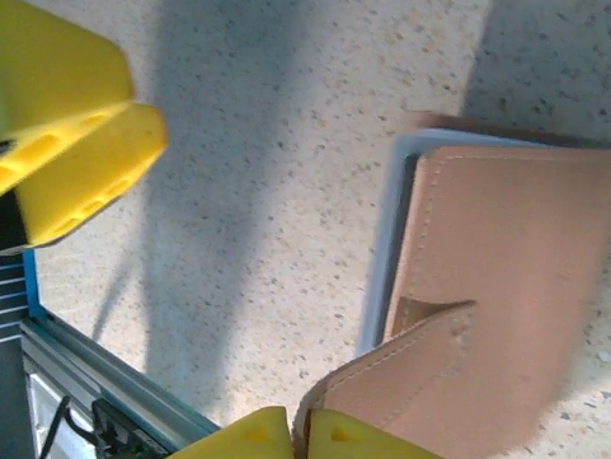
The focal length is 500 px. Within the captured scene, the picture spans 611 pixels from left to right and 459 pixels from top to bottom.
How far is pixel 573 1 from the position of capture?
6.46 inches

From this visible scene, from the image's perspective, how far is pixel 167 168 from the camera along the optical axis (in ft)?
1.106

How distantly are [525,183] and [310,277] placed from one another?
14.0 cm

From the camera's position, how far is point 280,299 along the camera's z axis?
27.8 centimetres

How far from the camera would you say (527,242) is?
14.7cm

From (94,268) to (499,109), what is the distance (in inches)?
14.65

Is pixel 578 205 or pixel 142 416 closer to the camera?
pixel 578 205

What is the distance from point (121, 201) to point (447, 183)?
321mm

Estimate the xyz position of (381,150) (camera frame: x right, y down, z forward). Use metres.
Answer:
(0.033, -0.034, 0.221)

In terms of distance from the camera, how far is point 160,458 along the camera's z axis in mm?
390

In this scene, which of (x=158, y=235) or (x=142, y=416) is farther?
(x=142, y=416)

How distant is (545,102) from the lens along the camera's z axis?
173 mm

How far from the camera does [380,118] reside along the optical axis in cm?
21.9

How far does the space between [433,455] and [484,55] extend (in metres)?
0.157

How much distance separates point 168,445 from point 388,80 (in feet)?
1.063

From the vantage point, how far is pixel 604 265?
16.7 cm

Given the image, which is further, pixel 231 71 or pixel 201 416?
pixel 201 416

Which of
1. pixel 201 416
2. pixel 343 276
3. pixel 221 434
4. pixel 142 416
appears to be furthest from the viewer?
pixel 142 416

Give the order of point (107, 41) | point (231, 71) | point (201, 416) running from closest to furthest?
point (107, 41) < point (231, 71) < point (201, 416)

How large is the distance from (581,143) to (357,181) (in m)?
0.093

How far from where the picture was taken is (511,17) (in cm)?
17.8

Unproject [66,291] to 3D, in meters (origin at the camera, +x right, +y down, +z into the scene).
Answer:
(-0.240, 0.063, 0.491)

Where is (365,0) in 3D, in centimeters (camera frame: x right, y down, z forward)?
(2.6, -9.8, 21.7)
